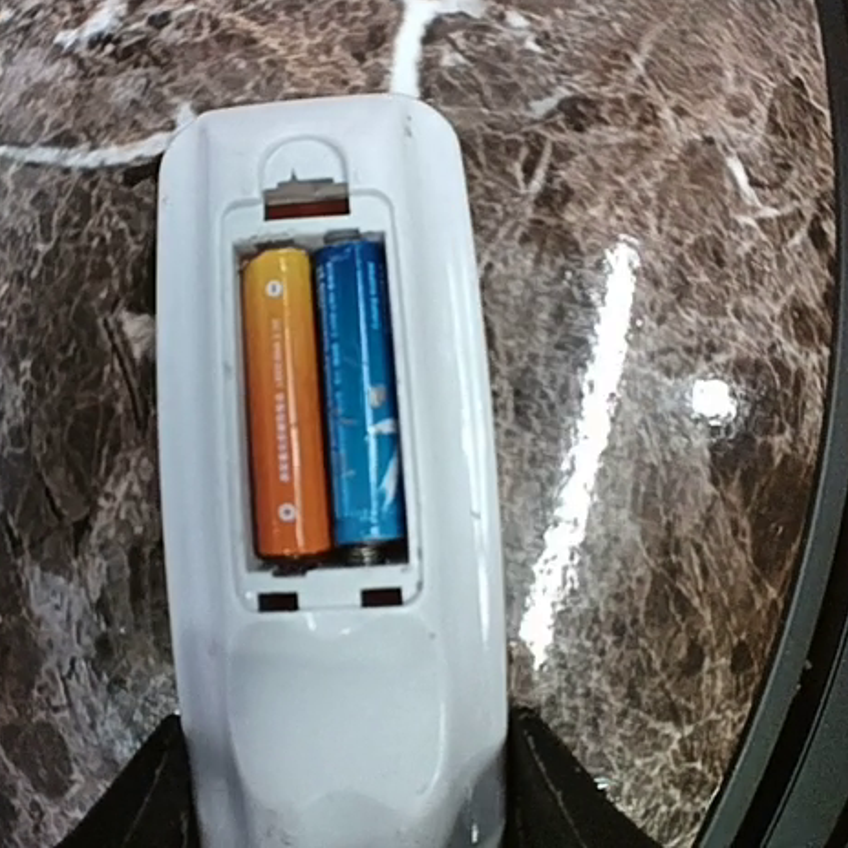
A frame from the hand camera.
<question>To put the blue battery @ (349,267) at the orange battery @ (286,410), which way in the frame must it move? Select up or down.
(A) down (B) up</question>
<answer>(A)</answer>
<question>Must the orange battery @ (286,410) go left or right to be in the horizontal centre of the picture?
(A) left (B) right</question>
<answer>(B)</answer>
